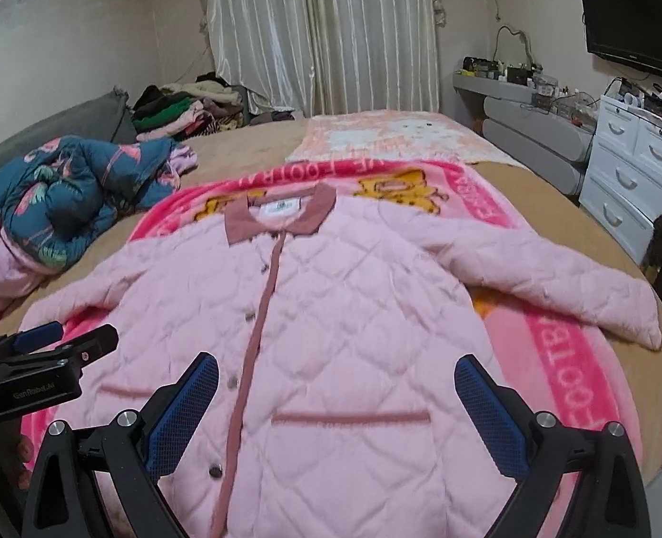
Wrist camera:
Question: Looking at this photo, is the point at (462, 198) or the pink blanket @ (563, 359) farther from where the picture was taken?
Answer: the point at (462, 198)

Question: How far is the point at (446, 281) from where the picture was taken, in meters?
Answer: 0.356 meters

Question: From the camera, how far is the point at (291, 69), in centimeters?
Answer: 226.7 centimeters

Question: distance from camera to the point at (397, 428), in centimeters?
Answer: 22.1 centimeters

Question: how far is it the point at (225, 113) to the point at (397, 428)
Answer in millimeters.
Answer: 2582 millimeters

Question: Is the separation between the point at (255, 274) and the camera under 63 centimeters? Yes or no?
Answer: yes

